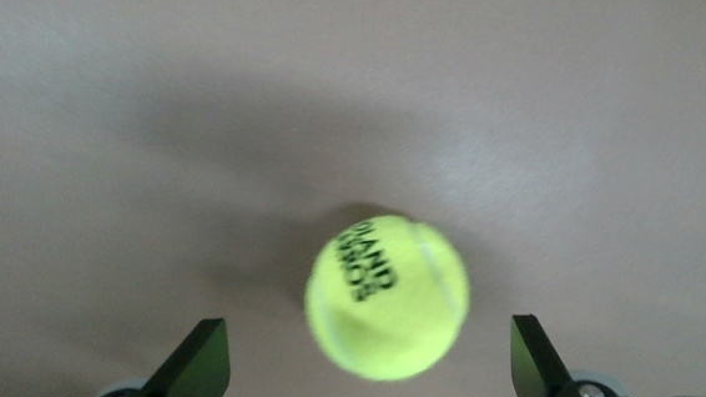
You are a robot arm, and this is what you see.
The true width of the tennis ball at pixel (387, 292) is 6.4 cm.
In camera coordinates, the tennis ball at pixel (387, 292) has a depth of 18.2 cm.
